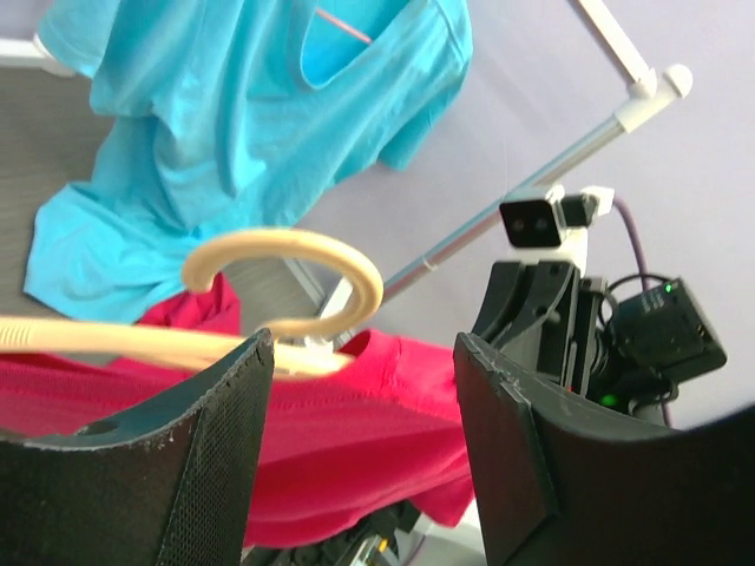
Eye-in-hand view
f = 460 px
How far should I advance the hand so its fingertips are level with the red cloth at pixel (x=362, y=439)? 1.6 centimeters.
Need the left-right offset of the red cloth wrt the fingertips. Left by 0.5 centimeters.
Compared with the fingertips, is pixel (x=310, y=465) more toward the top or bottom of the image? Bottom.
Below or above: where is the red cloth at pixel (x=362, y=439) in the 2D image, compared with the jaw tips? Below.
